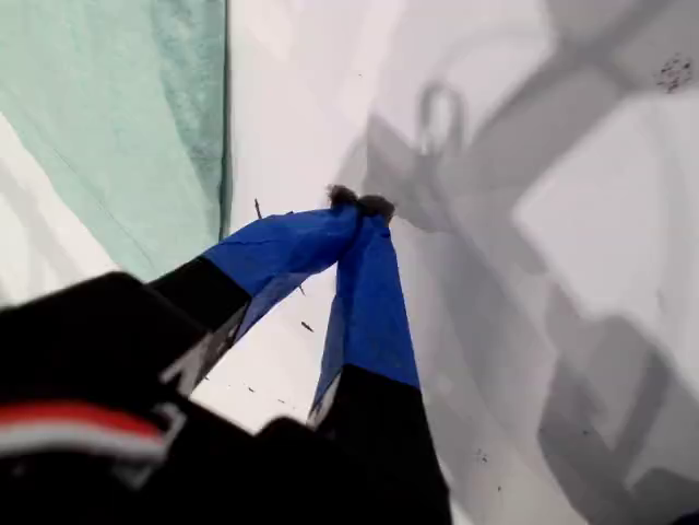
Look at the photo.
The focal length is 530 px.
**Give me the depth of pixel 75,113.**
28.1 cm.

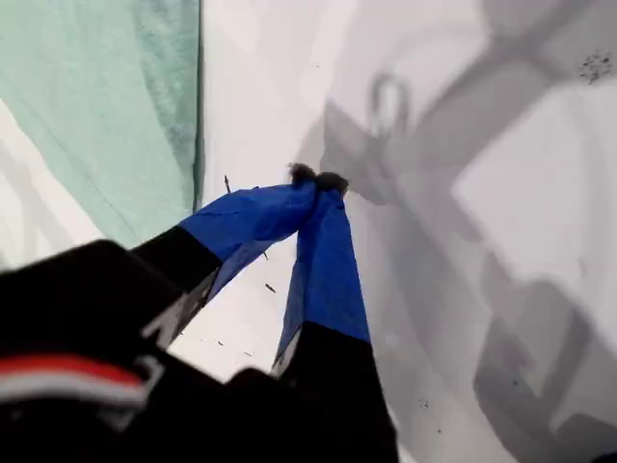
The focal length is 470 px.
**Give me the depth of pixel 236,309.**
24.5 cm.

